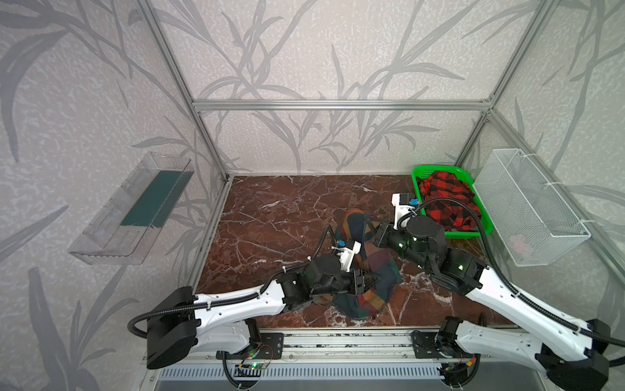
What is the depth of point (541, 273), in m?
0.774
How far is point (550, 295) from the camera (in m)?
0.744
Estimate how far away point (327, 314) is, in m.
0.820
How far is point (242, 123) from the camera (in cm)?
106.0
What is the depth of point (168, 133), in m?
0.867
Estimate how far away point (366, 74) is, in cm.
90.8
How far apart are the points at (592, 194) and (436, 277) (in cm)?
51.2
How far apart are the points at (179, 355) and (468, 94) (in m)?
1.211
